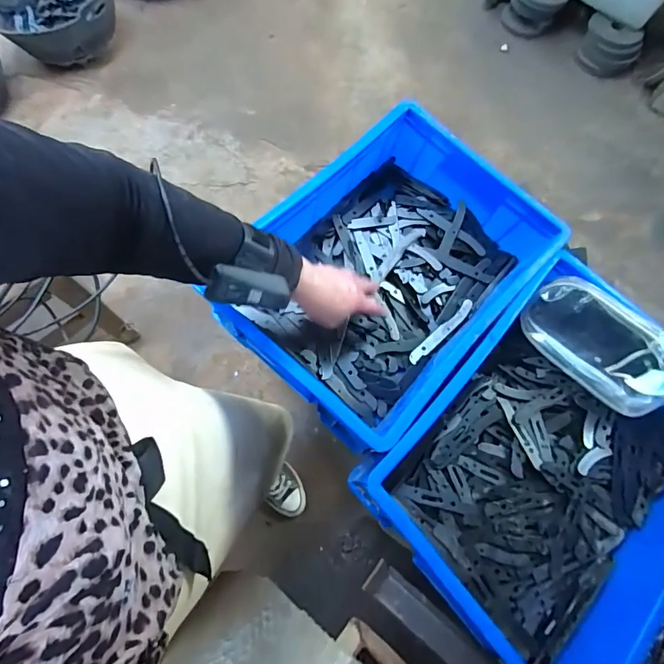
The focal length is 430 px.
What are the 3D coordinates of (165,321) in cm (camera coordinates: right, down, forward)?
(-51.6, -3.8, 133.4)

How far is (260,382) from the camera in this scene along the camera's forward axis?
1.248 meters

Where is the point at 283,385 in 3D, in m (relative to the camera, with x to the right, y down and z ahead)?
(-0.140, 0.148, 1.253)

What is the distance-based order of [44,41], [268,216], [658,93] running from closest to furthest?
1. [268,216]
2. [44,41]
3. [658,93]

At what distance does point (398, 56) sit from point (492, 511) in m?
1.713

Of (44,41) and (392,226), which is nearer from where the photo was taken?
(392,226)

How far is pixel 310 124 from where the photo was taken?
5.205ft

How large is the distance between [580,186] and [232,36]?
1.464 m

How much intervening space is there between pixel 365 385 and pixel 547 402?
9.70 inches

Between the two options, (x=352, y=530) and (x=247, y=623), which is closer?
(x=247, y=623)

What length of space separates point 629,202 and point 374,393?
55.62 inches

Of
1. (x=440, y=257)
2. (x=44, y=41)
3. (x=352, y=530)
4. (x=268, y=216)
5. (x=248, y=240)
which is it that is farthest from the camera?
(x=44, y=41)

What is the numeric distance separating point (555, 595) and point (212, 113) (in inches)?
65.88

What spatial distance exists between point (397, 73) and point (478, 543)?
5.414 feet

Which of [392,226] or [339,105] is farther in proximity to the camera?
[339,105]

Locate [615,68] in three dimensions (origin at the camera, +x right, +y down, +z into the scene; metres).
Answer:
(1.106, -1.034, 1.611)

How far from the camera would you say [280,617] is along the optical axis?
0.570 meters

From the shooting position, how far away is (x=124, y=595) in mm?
203

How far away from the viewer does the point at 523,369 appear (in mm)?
609

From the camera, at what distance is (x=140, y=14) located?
1614mm

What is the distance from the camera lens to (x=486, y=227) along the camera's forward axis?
0.660 meters

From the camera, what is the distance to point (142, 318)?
1.324 meters

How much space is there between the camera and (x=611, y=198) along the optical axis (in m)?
1.489
